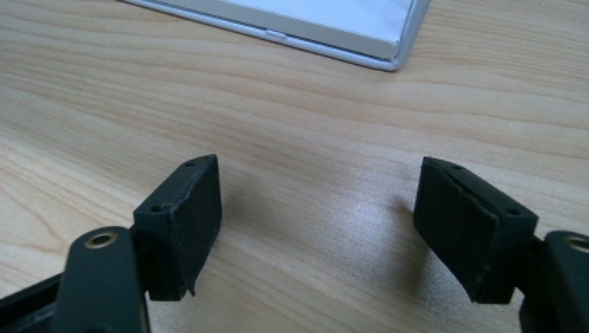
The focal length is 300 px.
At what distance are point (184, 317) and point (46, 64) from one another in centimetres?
13.4

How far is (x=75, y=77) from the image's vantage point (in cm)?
13.6

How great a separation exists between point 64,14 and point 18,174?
0.309 feet

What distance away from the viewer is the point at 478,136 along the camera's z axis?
0.399 ft

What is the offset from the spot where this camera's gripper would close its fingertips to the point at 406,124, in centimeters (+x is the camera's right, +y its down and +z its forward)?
(3.8, -2.6, 1.2)

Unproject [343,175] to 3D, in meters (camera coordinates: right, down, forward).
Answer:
(0.019, 0.003, 0.113)

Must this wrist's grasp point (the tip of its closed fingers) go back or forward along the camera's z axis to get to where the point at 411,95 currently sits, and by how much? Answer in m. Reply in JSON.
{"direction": "forward", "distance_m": 0.019}

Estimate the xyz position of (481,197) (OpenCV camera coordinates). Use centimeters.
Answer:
(4.3, 0.7, 6.8)

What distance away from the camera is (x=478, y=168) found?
115mm

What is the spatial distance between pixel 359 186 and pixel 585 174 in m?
0.087

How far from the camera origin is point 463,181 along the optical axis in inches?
2.94

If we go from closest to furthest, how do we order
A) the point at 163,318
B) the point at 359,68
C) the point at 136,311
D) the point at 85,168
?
1. the point at 136,311
2. the point at 163,318
3. the point at 85,168
4. the point at 359,68

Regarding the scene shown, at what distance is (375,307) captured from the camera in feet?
0.301

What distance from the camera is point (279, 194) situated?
109mm

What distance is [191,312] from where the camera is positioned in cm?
9.1

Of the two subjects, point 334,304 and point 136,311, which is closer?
point 136,311

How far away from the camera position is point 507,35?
151 millimetres

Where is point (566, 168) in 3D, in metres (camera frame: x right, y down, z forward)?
(0.105, 0.000, 0.115)

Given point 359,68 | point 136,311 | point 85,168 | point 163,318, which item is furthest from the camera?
point 359,68

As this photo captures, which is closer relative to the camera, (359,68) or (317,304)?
(317,304)

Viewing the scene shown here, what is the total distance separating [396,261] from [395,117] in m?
0.059

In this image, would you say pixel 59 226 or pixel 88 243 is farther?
pixel 59 226

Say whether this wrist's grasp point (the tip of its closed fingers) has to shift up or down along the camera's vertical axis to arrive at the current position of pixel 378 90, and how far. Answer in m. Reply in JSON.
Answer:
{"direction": "up", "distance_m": 0.042}

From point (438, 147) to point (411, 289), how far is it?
56 millimetres

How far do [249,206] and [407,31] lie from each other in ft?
0.307

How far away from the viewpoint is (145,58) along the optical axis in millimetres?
141

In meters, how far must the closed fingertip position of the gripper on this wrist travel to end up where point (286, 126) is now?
0.030
